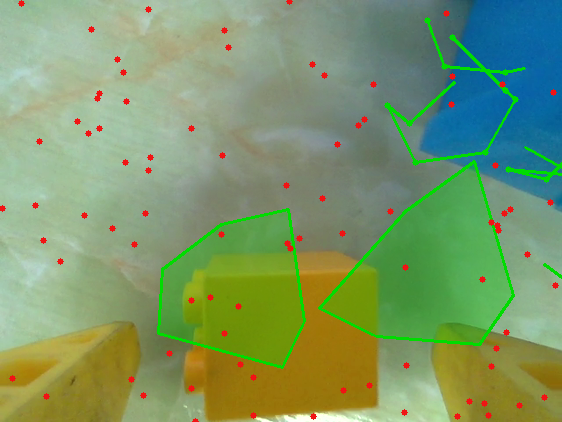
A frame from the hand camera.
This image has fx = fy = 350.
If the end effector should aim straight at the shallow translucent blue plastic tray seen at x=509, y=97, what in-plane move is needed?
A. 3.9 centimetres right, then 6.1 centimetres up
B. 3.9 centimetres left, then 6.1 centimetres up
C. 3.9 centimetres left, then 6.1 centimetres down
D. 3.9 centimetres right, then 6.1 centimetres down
A.
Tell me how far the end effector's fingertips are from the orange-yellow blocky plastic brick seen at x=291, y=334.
2.2 centimetres
